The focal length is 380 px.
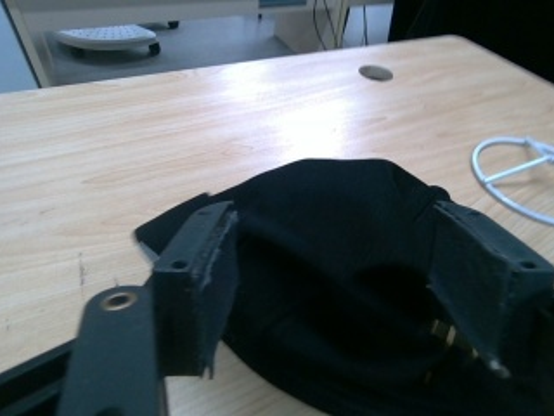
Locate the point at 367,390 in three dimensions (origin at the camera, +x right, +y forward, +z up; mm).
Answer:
(50, 203, -100)

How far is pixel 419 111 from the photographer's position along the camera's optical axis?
17.89 inches

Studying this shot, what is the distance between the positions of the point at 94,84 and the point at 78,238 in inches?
9.45

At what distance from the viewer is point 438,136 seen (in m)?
0.417

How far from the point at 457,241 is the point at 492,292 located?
0.63 inches

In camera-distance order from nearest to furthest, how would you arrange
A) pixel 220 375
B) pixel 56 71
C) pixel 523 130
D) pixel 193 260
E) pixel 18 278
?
pixel 193 260 → pixel 220 375 → pixel 18 278 → pixel 523 130 → pixel 56 71

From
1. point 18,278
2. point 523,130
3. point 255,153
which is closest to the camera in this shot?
point 18,278

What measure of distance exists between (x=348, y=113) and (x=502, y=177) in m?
0.179

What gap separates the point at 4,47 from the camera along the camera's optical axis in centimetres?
105.3

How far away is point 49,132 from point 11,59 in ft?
3.064

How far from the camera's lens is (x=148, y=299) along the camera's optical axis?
6.7 cm

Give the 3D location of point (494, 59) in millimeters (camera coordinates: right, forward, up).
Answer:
(354, 591, 241)

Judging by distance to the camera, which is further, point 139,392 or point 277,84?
point 277,84

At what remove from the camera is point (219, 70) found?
495 mm

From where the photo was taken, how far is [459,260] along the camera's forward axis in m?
0.086

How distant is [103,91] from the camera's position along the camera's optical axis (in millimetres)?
438

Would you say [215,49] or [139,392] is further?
[215,49]

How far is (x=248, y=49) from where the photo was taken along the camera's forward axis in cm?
182.6

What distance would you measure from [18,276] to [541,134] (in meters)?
0.541

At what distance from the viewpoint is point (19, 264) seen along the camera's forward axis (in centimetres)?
26.8

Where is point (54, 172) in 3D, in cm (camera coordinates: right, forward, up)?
(-19.4, 33.6, 3.1)

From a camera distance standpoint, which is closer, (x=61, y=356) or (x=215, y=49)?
(x=61, y=356)

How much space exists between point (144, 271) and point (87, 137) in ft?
0.587
